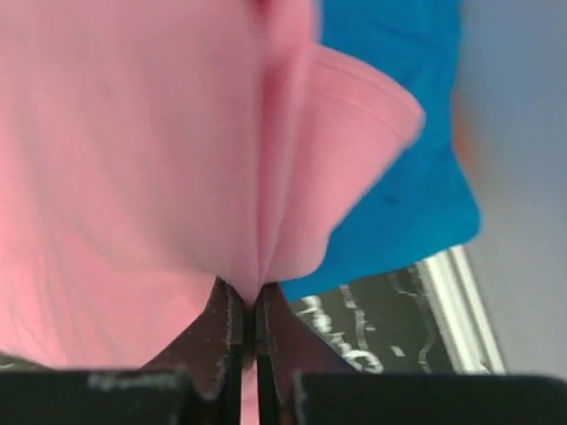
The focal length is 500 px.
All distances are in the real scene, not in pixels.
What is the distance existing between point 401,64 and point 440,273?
15.1cm

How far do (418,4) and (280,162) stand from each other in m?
0.209

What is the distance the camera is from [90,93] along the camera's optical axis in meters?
0.139

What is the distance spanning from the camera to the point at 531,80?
0.272 metres

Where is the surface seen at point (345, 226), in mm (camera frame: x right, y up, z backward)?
(36, -8, -292)

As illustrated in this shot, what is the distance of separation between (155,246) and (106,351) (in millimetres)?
50

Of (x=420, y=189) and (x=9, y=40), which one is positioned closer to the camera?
(x=9, y=40)

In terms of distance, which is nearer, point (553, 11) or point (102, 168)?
point (102, 168)

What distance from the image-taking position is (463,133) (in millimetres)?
343

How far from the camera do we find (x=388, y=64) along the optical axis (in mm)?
301

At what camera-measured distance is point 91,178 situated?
0.149m

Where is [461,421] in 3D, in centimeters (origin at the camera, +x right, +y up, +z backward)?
(1.2, -1.4, -3.2)

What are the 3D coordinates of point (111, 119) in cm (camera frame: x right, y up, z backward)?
(-5.0, 2.7, -14.0)

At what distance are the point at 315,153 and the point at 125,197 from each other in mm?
58

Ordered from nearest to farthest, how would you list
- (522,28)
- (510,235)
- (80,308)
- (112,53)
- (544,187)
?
(112,53), (80,308), (522,28), (544,187), (510,235)

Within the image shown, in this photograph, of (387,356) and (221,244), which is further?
(387,356)

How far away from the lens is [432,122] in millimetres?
322

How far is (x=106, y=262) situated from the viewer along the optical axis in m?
0.160

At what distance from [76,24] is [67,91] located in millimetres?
19

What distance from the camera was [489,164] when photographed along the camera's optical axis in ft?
1.077

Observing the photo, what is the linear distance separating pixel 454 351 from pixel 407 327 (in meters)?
0.043

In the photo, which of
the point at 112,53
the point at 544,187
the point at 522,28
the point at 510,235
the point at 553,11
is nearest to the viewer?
the point at 112,53

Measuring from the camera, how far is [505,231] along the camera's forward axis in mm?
337
